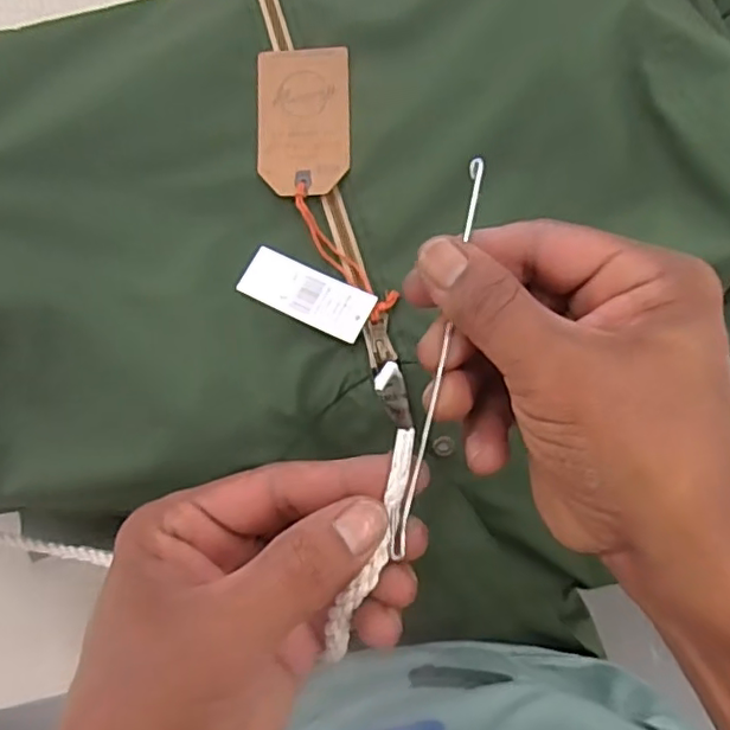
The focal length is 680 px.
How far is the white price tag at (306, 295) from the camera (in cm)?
41.2
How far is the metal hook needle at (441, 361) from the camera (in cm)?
21.8
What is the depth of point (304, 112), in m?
0.433
